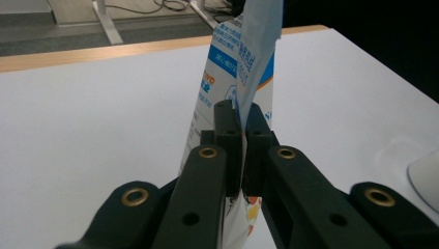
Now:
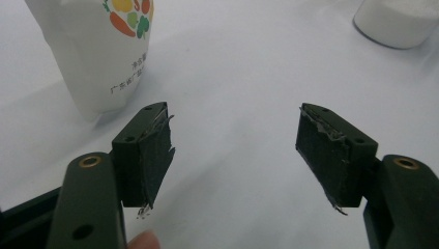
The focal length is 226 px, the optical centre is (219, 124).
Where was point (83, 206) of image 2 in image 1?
on the gripper
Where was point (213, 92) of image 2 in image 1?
out of view
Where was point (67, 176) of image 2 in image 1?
on the gripper
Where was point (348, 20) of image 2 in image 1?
[402, 170]
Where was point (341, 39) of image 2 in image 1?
hidden
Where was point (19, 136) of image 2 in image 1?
out of view
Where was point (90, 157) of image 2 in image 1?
on the gripper
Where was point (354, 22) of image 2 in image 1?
[408, 176]
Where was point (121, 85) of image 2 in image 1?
out of view
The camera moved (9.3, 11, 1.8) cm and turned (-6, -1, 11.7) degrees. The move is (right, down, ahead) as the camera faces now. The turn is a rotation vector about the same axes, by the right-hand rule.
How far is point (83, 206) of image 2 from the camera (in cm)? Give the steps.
Same point in image 1: it moves with the camera, so can't triangulate
Depth by eye ≈ 5.6 cm
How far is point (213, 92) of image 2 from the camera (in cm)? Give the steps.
Same point in image 1: out of view, so can't triangulate
Depth by eye ≈ 18.4 cm
